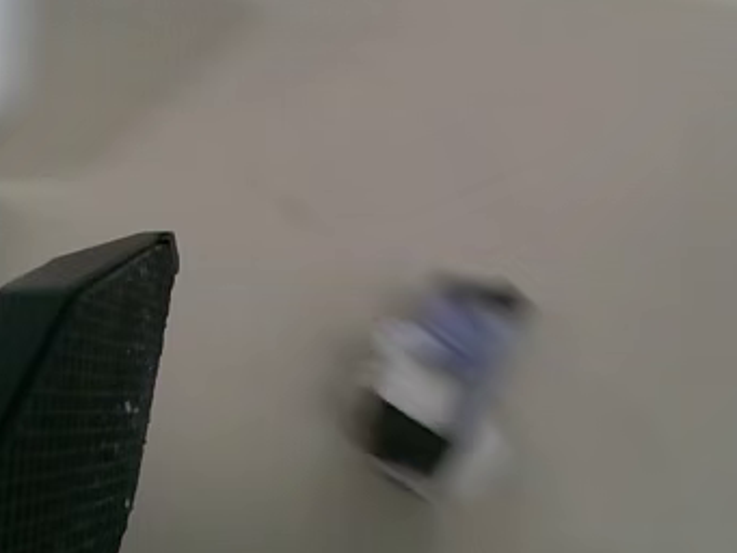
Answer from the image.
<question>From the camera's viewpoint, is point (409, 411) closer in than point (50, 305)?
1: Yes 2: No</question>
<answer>2</answer>
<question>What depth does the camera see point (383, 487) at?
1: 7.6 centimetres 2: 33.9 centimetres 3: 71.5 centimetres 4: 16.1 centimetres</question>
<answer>4</answer>
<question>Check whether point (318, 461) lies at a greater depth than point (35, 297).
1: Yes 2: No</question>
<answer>1</answer>
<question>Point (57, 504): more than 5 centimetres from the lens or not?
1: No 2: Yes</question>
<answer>2</answer>
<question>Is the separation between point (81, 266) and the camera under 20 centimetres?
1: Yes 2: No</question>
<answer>1</answer>
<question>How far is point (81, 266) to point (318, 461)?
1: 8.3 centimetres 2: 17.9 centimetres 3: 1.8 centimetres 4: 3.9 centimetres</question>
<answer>1</answer>
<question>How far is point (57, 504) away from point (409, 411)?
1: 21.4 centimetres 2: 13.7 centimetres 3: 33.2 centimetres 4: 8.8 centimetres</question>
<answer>4</answer>
